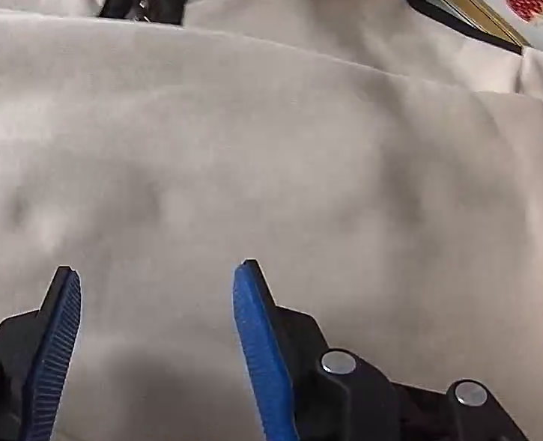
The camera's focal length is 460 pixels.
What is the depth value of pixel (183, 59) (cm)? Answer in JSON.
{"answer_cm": 18.2}
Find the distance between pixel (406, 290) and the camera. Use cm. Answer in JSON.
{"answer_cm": 15.7}
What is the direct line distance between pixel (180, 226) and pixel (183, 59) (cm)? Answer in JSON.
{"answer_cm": 7.5}
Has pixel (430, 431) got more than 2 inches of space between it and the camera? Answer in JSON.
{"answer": true}
